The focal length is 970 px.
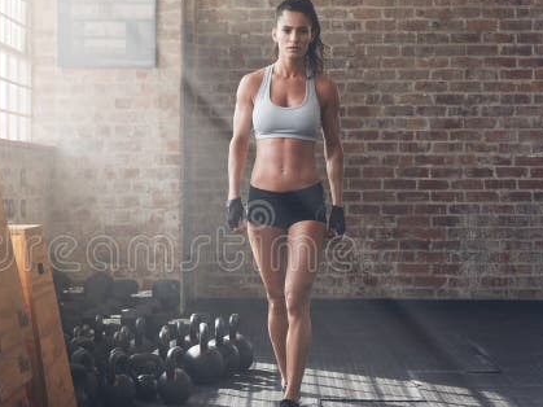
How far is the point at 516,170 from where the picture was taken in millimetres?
8784

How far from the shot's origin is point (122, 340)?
193 inches

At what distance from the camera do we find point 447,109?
8.76m

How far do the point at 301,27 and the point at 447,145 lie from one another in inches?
191

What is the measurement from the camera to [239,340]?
537 cm

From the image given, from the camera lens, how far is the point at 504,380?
5292 mm

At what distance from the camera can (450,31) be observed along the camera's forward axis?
8.75 m

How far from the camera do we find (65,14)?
755cm

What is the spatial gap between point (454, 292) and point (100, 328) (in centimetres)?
453

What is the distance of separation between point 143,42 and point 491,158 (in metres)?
3.28

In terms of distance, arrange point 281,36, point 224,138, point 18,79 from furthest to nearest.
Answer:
point 224,138, point 18,79, point 281,36

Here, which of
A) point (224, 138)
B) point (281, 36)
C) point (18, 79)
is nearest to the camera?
point (281, 36)

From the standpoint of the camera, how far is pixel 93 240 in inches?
295

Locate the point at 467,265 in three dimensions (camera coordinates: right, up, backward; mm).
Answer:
(1714, -545, -8756)

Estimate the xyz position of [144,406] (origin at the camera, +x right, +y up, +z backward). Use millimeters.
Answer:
(-594, -951, -4498)

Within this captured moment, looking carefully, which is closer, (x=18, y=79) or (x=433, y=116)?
(x=18, y=79)

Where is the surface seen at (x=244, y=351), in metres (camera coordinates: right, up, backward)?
(-0.15, -0.81, -5.32)

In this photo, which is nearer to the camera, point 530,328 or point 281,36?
point 281,36

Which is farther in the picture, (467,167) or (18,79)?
(467,167)

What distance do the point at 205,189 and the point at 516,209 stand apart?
2.73 metres

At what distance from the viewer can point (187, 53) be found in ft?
28.5

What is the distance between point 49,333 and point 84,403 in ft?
2.01

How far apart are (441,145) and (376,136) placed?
57 centimetres
